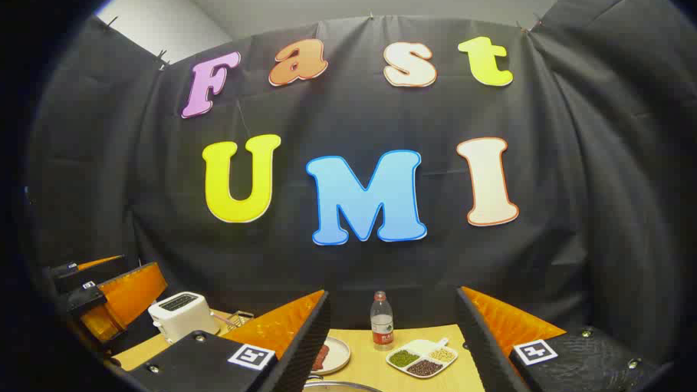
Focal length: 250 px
Operator: What's the range from the camera to pixel (x=236, y=146)? Report lengths in m. Just the number.
Robot: 0.776
Operator: What's the range from the camera to pixel (x=395, y=8)? Report lengths in m. Just the number.
Robot: 0.841
Operator: I need to know: is pixel (x=238, y=150) over 1.4 metres from the camera? True or false?
Robot: false
